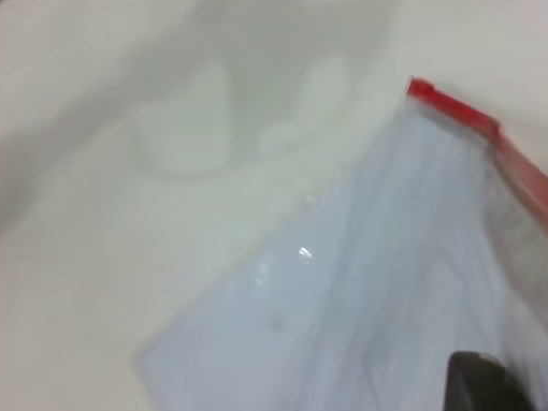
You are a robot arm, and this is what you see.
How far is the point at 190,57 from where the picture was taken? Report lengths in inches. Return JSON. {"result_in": 19.6}
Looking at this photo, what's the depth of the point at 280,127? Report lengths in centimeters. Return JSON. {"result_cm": 41.4}
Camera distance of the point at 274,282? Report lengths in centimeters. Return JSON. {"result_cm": 36.0}
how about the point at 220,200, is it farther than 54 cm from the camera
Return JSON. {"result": false}
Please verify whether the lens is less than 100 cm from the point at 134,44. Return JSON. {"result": true}
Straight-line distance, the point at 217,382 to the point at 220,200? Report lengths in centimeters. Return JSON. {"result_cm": 11.7}
